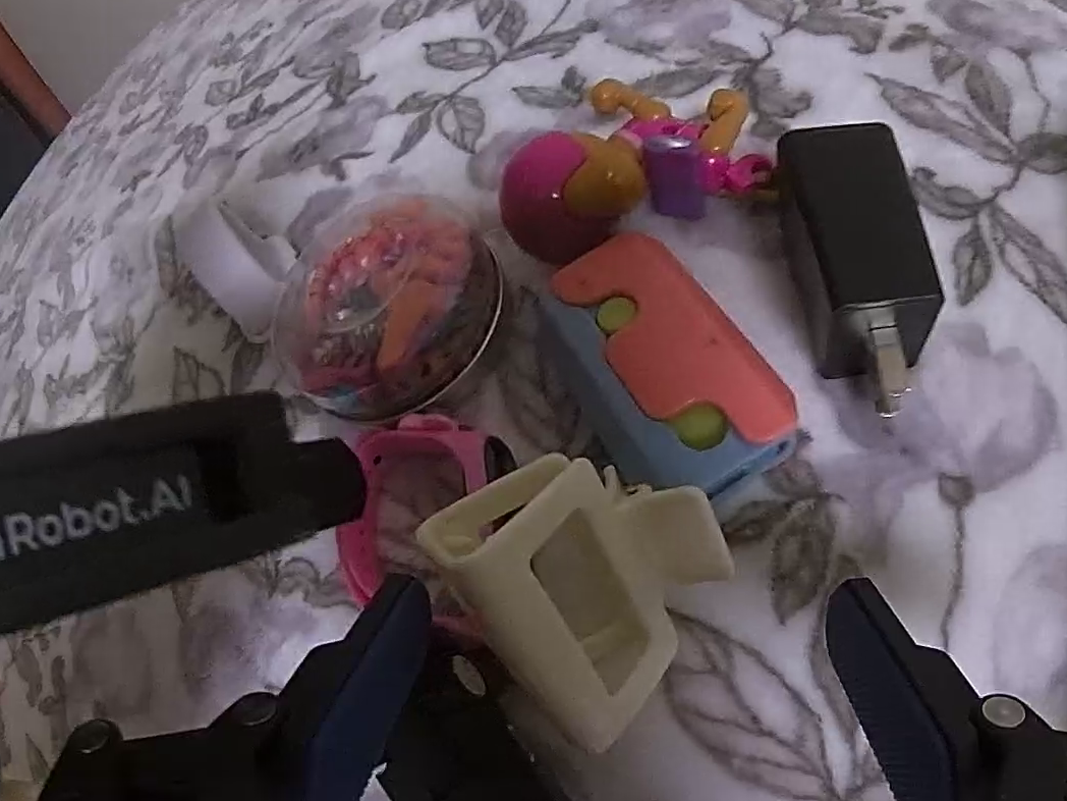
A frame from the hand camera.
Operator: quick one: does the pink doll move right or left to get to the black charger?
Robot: Right
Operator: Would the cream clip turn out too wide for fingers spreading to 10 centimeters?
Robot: No
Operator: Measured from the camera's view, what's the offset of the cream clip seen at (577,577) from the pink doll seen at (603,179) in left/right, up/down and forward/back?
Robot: 0.4 centimeters to the left, 9.0 centimeters down, 3.4 centimeters back
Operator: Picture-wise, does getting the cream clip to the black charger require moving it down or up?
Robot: Up
